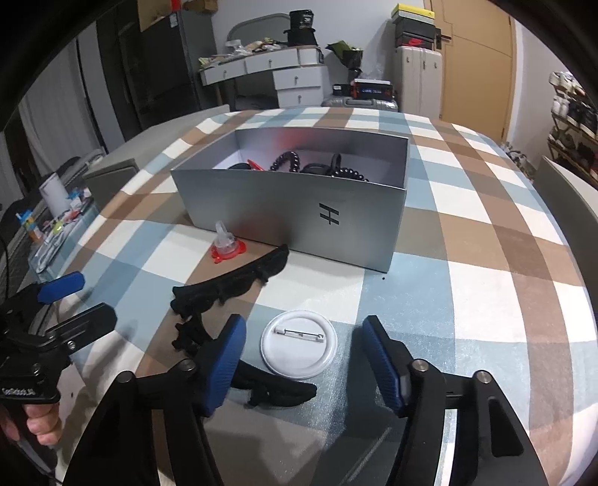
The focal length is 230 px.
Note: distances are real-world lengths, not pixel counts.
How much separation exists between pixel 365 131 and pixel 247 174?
0.361 ft

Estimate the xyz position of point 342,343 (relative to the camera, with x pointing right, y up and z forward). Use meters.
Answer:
(0.020, -0.047, 0.121)

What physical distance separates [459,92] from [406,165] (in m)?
2.23

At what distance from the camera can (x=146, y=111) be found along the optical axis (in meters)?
1.56

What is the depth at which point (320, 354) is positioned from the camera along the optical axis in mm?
117

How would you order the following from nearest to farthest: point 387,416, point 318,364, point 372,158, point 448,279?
point 387,416, point 318,364, point 448,279, point 372,158

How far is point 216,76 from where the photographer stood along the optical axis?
127.2cm

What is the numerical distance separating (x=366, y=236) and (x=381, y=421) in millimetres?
104

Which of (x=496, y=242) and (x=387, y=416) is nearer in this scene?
(x=387, y=416)

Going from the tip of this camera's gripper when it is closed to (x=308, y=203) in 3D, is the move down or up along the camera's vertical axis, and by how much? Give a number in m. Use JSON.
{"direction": "up", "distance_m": 0.069}

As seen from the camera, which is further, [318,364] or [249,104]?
[249,104]

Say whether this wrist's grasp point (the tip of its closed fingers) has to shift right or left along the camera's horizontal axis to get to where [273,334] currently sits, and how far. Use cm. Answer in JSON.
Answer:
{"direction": "left", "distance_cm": 1.9}

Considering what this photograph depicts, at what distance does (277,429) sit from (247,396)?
24 mm

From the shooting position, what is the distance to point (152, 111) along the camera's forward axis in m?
1.54

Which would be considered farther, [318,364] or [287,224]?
[287,224]

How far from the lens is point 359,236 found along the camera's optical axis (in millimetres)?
136

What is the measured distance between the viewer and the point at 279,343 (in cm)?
12.2

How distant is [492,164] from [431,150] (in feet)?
0.39

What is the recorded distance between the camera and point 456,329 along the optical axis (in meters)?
0.12

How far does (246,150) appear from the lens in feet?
0.76

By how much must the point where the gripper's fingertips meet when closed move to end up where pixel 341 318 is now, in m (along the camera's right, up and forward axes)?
(0.020, 0.002, 0.002)

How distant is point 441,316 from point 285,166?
19.6 cm

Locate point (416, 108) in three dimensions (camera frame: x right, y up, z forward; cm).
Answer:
(75.0, 101.4, 116.8)

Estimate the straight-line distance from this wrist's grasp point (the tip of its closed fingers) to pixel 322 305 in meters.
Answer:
0.02

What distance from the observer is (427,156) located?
27.7cm

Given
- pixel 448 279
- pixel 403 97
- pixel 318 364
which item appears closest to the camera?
pixel 318 364

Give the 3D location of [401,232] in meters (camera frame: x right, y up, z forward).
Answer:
(0.078, 0.022, 0.175)
